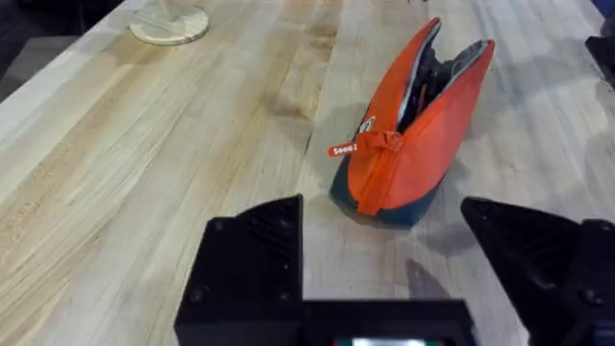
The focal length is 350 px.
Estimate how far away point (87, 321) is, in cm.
23.3
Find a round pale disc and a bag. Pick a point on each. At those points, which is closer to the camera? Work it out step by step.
Round pale disc: at (157, 30), depth ≈ 45.4 cm
Bag: at (400, 152), depth ≈ 24.9 cm
Depths: 24.9 < 45.4
Closer: bag
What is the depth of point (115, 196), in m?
0.296
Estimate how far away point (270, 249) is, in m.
0.123
